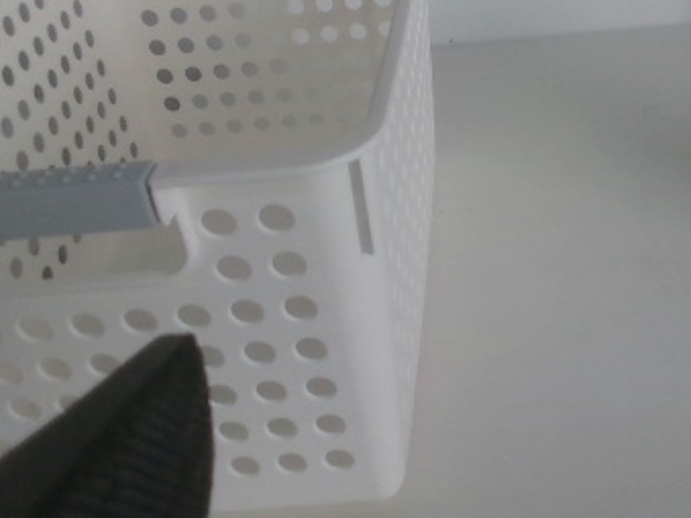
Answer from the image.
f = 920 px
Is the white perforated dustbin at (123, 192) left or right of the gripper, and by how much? Should be 88 mm left.
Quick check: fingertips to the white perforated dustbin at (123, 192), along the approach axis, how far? 107 mm along the approach axis.
